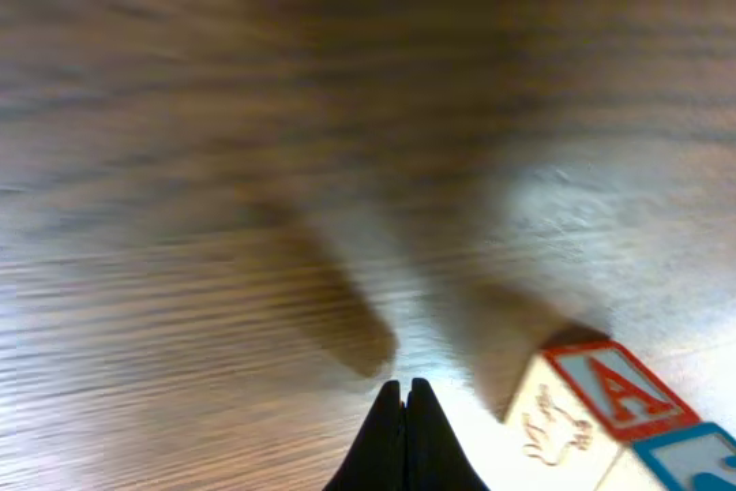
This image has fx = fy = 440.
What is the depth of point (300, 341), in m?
0.087
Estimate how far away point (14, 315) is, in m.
0.066
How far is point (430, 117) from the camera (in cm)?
7.3
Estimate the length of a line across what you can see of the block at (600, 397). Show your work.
Actual size ≈ 4.0 cm
Opposite edges: (519, 451), (646, 368)
Size in pixels = √((646 - 519)² + (451 - 368)²) = 152 px
